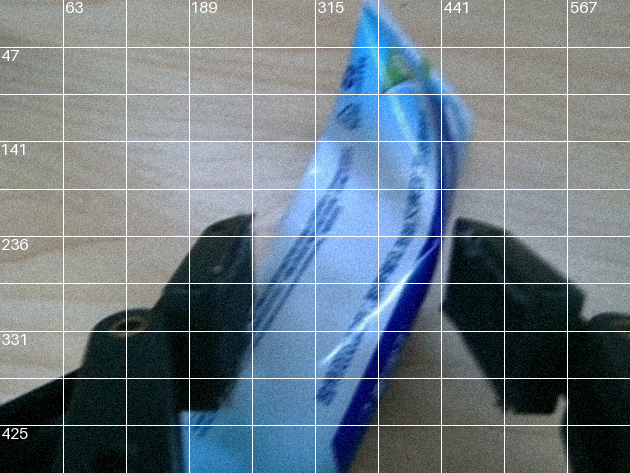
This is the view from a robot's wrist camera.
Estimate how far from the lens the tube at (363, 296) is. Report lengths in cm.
From the viewpoint of this photo, the tube at (363, 296) is 10.3 centimetres away.

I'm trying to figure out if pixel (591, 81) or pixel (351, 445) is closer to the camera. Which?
Comparing how far pixel (591, 81) and pixel (351, 445) are from the camera, the nearer is pixel (351, 445).

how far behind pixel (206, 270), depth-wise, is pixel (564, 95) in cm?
From the viewpoint, pixel (564, 95) is farther than pixel (206, 270) by approximately 7.7 centimetres.

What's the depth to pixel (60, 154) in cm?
The depth at pixel (60, 154) is 15.6 centimetres.

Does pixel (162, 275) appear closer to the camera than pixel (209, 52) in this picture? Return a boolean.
true

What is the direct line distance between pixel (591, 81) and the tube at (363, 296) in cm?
The straight-line distance between pixel (591, 81) and the tube at (363, 296) is 12.5 centimetres.

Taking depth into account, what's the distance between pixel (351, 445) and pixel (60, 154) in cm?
Straight-line distance, pixel (351, 445) to pixel (60, 154): 14.1 centimetres.

